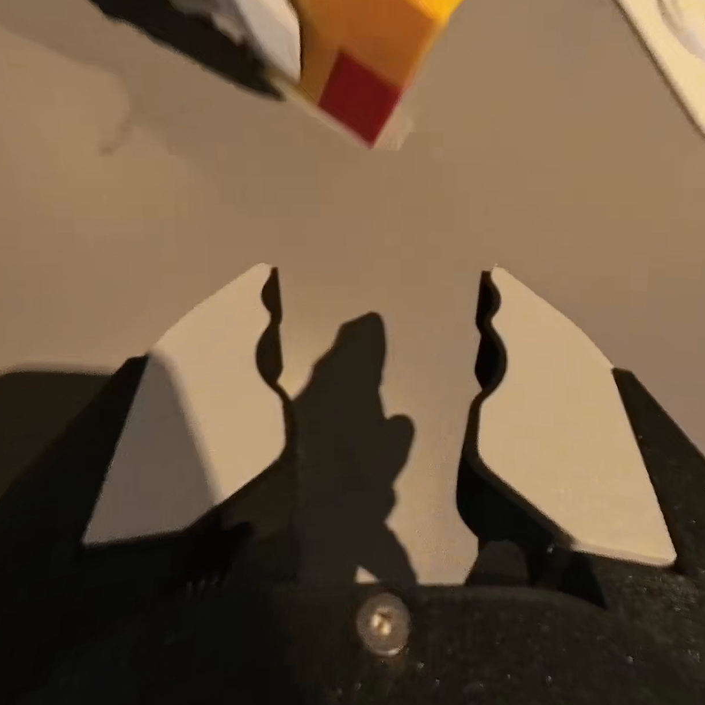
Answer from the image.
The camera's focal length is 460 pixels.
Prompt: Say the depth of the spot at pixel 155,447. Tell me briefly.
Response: Around 7.6 centimetres.

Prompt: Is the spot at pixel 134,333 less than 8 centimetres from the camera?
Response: no

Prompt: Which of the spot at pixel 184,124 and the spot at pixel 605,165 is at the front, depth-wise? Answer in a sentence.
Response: The spot at pixel 184,124 is closer to the camera.

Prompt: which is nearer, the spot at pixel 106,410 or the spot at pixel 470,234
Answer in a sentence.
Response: The spot at pixel 106,410 is the nearer one.

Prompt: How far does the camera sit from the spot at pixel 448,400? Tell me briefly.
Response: Maybe 20.8 centimetres.

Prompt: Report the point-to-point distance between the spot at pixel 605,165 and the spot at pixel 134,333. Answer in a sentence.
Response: That's roughly 28.7 centimetres.

